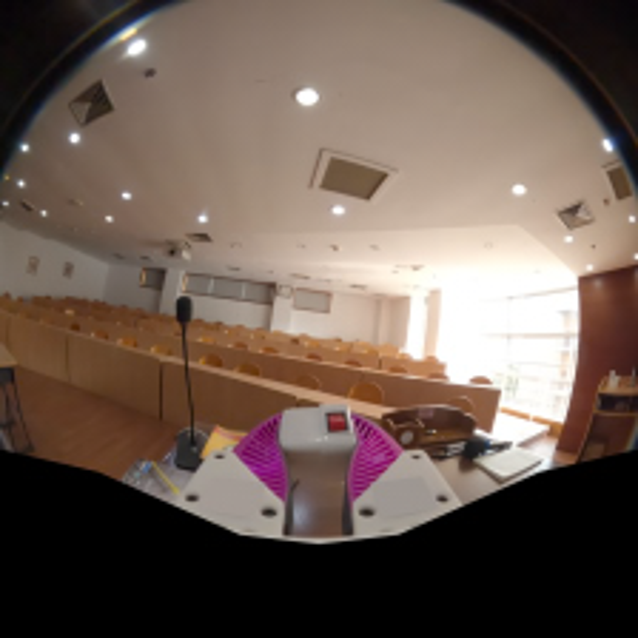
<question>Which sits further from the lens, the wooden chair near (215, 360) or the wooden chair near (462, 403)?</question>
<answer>the wooden chair near (215, 360)</answer>
